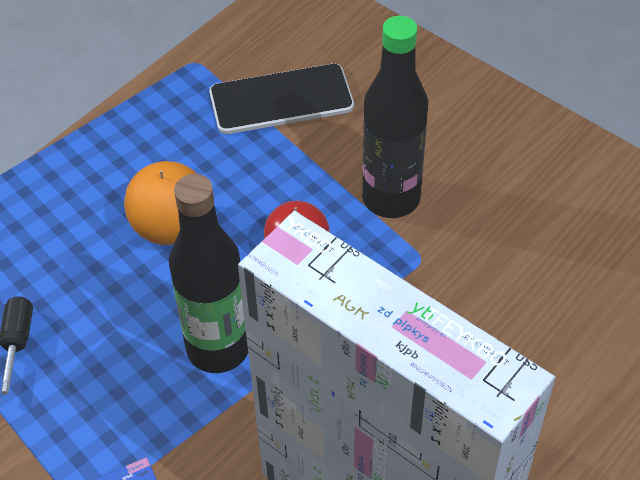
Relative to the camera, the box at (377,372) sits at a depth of seventy-six centimetres.
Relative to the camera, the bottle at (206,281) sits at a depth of ninety-nine centimetres.
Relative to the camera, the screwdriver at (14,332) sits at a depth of one hundred ten centimetres.
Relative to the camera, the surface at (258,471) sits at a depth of one hundred four centimetres.
